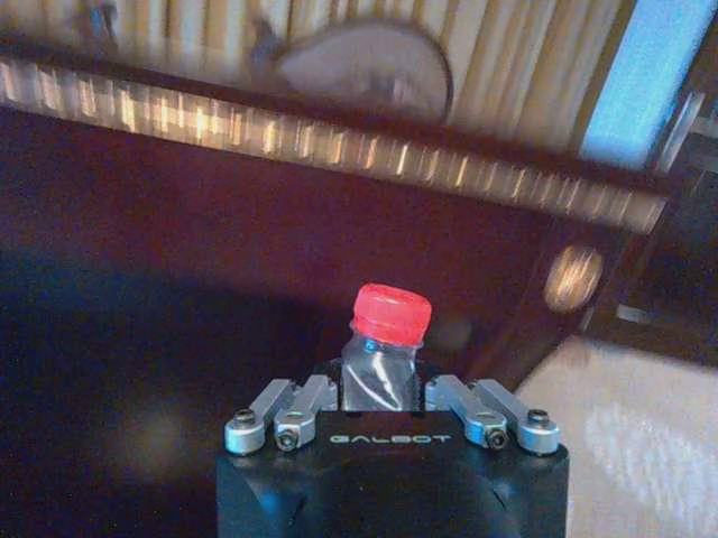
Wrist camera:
- nearest to cam (the spot at pixel (559, 62)|the spot at pixel (690, 253)): The spot at pixel (690, 253)
- more distant of the spot at pixel (530, 65) / the spot at pixel (565, 396): The spot at pixel (530, 65)
- distance camera to the spot at pixel (507, 101): 2.4 m
- measured distance the spot at pixel (507, 101) to the spot at pixel (585, 96): 0.4 m
- real distance the spot at pixel (565, 396) to the spot at pixel (690, 253): 0.8 m
